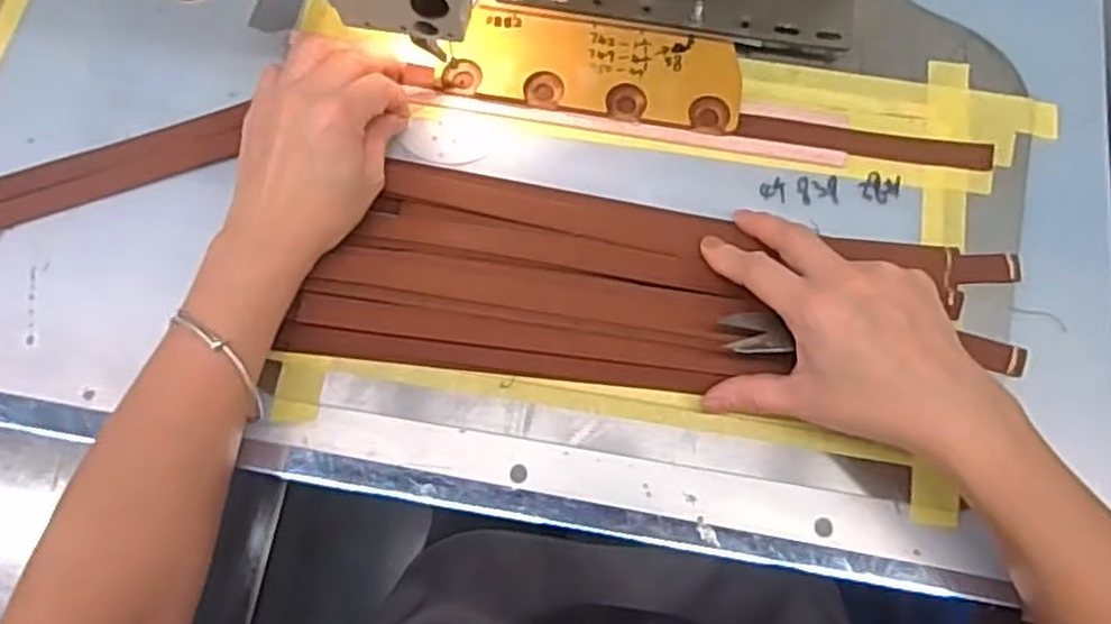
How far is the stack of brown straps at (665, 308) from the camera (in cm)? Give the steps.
Opposite edges: (277, 346), (1018, 264)
Actual size ≈ 40.4 cm
Size in the image = √((1018 - 277)² + (346 - 264)²) = 746 px
Focal length ≈ 780 px
Depth = focal length · actual size / size in the image = 780 · 40.4 / 746 = 42.2 cm
